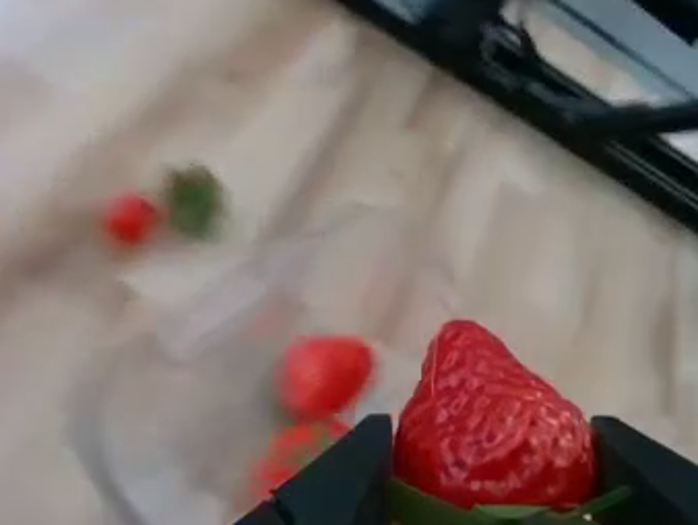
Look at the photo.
**If you scanned the image starting at its left edge, which would you reach last, the red tomato seen at <327, 364> or the red strawberry seen at <492, 443>?**
The red strawberry.

**Sweeping across the image from its right edge, which of the red strawberry seen at <492, 443> or the red tomato seen at <327, 364> would the gripper draw level with first?**
The red strawberry.

